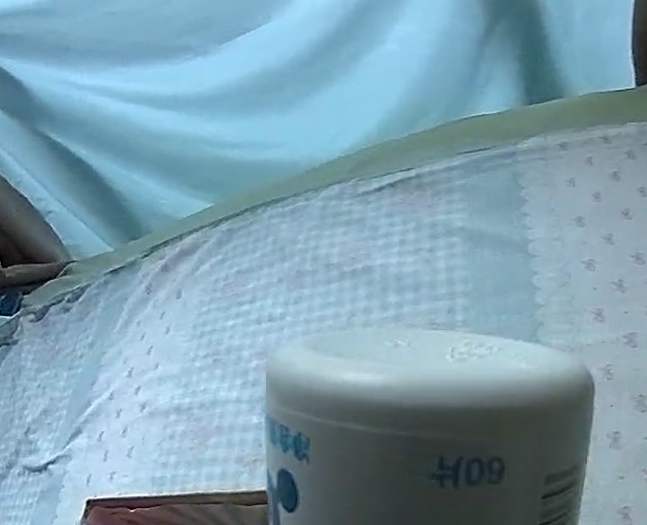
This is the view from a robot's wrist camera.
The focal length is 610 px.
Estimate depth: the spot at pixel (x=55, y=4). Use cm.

~93.7 cm

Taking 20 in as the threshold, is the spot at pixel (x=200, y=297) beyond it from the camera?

yes

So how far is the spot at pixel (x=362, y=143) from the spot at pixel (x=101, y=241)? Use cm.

~67.5 cm

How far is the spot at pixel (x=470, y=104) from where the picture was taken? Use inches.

~38.3 in

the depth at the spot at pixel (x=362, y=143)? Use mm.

~1065 mm

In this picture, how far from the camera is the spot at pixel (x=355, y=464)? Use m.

~0.069 m

